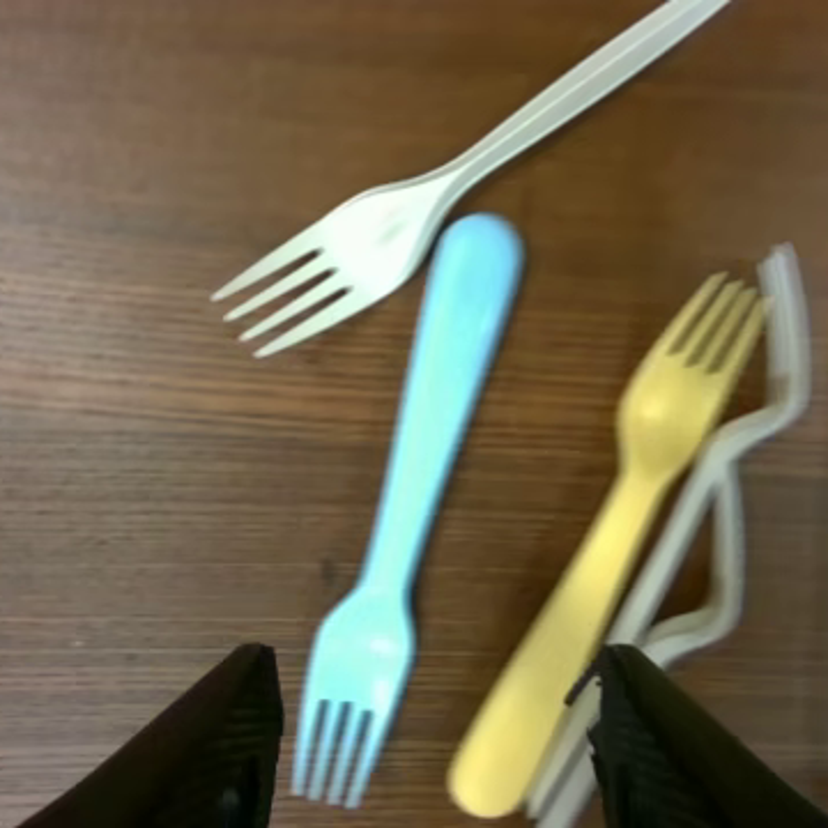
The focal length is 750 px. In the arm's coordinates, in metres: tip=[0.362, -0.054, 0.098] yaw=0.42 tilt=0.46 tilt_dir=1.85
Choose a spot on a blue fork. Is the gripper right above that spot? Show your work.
Blue fork: at (364, 645)
Going straight down, the gripper lands at: (412, 540)
Offset right in the picture ≈ -0.012 m
Offset up in the picture ≈ -0.029 m
Picture right, in the arm's axes = (cos(yaw), sin(yaw)) = (cos(0.42), sin(0.42)) = (0.913, 0.408)
Picture up, in the arm's axes = (-sin(yaw), cos(yaw)) = (-0.408, 0.913)
Move = offset right * picture right + offset up * picture up = -0.012 * (0.913, 0.408) + (-0.029) * (-0.408, 0.913) = (0.001, -0.031) m
New position = tip + move = (0.362, -0.054) + (0.001, -0.031) = (0.363, -0.085) m
Length of the move = sqrt(0.001^2 + (-0.031)^2) = 0.031 m
Lined up (within 0.02 m)? 0.031 >= 0.02, so no
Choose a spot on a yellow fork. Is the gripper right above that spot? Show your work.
Yellow fork: at (677, 394)
Going straight down, the gripper lands at: (412, 540)
Offset right in the picture ≈ 0.073 m
Offset up in the picture ≈ 0.041 m
Picture right, in the arm's axes = (cos(yaw), sin(yaw)) = (cos(0.42), sin(0.42)) = (0.913, 0.408)
Picture up, in the arm's axes = (-sin(yaw), cos(yaw)) = (-0.408, 0.913)
Move = offset right * picture right + offset up * picture up = 0.073 * (0.913, 0.408) + 0.041 * (-0.408, 0.913) = (0.050, 0.067) m
New position = tip + move = (0.362, -0.054) + (0.050, 0.067) = (0.412, 0.013) m
Length of the move = sqrt(0.050^2 + 0.067^2) = 0.084 m
Lined up (within 0.02 m)? 0.084 >= 0.02, so no
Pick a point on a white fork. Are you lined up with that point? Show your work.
White fork: at (355, 254)
Going straight down, the gripper lands at: (412, 540)
Offset right in the picture ≈ -0.016 m
Offset up in the picture ≈ 0.076 m
Picture right, in the arm's axes = (cos(yaw), sin(yaw)) = (cos(0.42), sin(0.42)) = (0.913, 0.408)
Picture up, in the arm's axes = (-sin(yaw), cos(yaw)) = (-0.408, 0.913)
Move = offset right * picture right + offset up * picture up = -0.016 * (0.913, 0.408) + 0.076 * (-0.408, 0.913) = (-0.046, 0.063) m
New position = tip + move = (0.362, -0.054) + (-0.046, 0.063) = (0.316, 0.009) m
Length of the move = sqrt((-0.046)^2 + 0.063^2) = 0.078 m
Lined up (within 0.02 m)? 0.078 >= 0.02, so no
